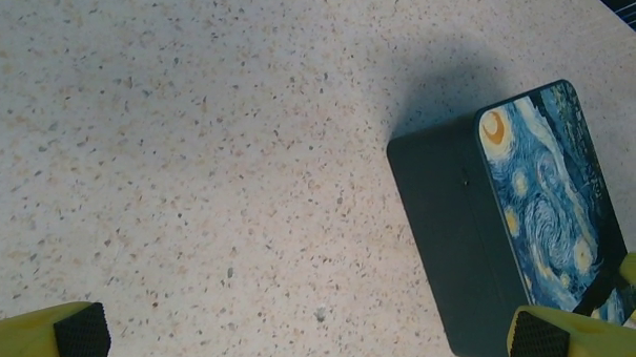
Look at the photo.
In the photo, the swirly blue-and-yellow painting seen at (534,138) is found to the right of the gripper.
In the pointing direction, the distance still to close between the jaws and the swirly blue-and-yellow painting is 17.3 centimeters.
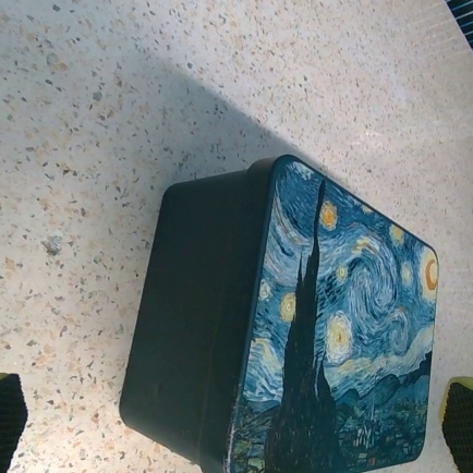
In the photo, the swirly blue-and-yellow painting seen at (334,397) is found to the right of the gripper.
In the pointing direction, the distance still to close between the jaws and the swirly blue-and-yellow painting is 6.8 centimeters.
